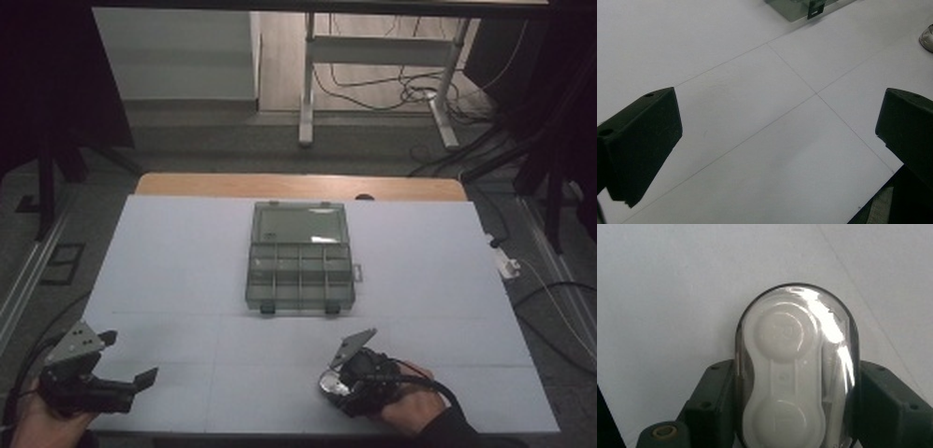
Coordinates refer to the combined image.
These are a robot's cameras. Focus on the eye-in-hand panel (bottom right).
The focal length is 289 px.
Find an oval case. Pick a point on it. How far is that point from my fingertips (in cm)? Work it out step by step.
Where the fingertips would meet: pixel (790, 391), depth ≈ 11.2 cm
Oval case: pixel (796, 382), depth ≈ 8.2 cm
Ahead = object depth − fingertip depth = 8.2 − 11.2 = -3.0 cm
Right of the fingertips ≈ -0.1 cm
Down from the fingertips ≈ -0.5 cm
Total distance = √(ahead² + right² + down²) = √((-3.0)² + (-0.1)² + (-0.5)²) = 3.0 cm
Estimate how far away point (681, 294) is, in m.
0.118
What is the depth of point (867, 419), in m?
0.085
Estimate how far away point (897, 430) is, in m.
0.070
